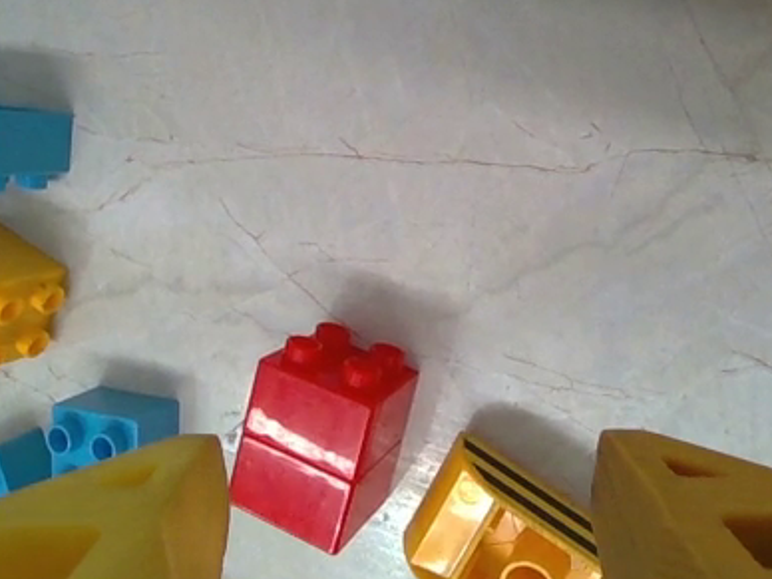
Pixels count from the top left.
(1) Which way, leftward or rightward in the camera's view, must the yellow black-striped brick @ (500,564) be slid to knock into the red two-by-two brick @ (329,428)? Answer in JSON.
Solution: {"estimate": "leftward"}
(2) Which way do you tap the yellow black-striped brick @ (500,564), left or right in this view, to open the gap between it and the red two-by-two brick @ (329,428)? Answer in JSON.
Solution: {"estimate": "right"}
